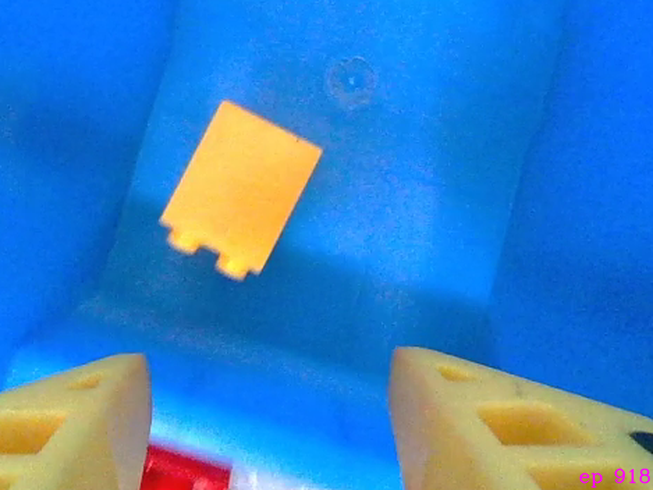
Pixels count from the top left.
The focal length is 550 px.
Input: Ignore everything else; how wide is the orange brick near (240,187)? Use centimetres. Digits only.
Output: 3.1
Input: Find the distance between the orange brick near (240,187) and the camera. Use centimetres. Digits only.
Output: 14.9
